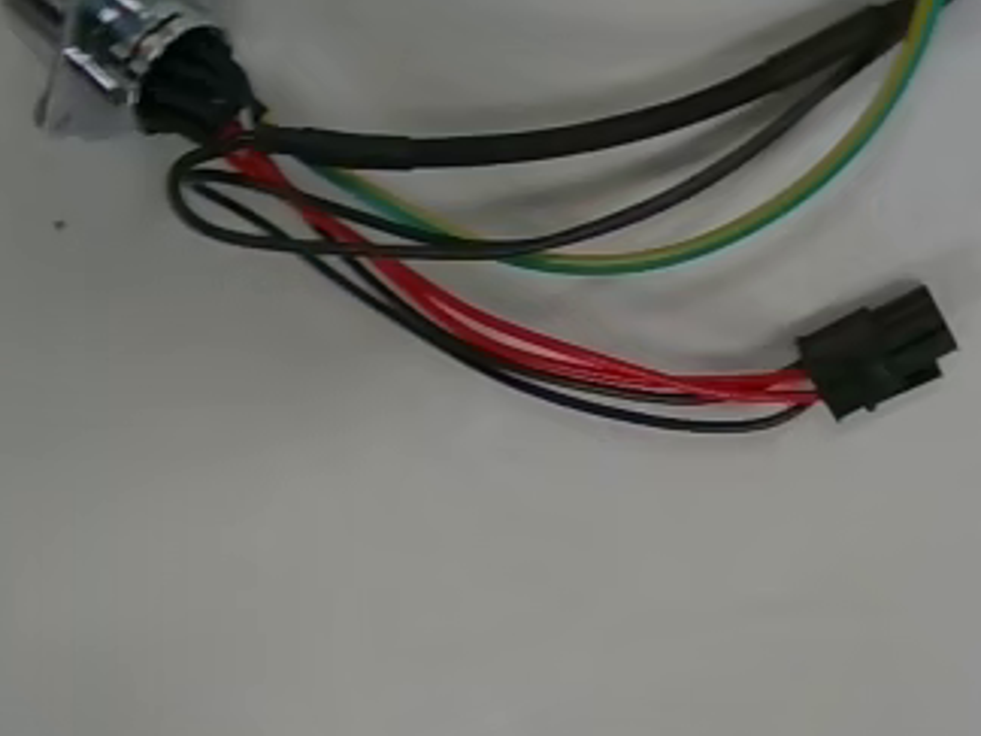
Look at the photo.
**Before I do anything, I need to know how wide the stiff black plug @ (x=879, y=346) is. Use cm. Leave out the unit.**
1.8

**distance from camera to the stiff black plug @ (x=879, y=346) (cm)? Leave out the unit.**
22.2

